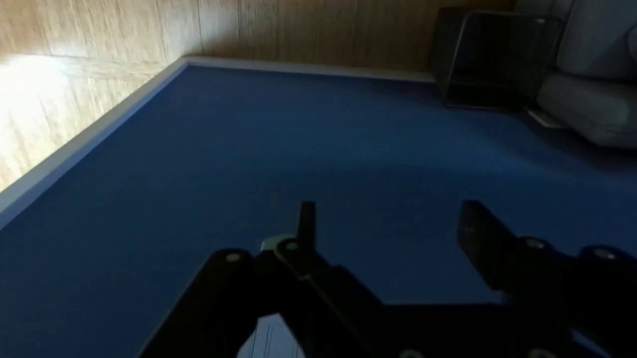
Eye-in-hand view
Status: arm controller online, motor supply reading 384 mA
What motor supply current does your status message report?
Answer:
384 mA
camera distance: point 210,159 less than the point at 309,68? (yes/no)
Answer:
yes
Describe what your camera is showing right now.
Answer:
A dark gripper reaches over a flat blue surface with a pale border, with wood-look flooring or paneling beyond it and a dark open box and a grey padded object at the upper right.
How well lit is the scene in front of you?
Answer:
Mostly dim, with bright glare at upper left
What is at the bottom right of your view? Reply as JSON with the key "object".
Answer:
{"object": "black gripper finger"}
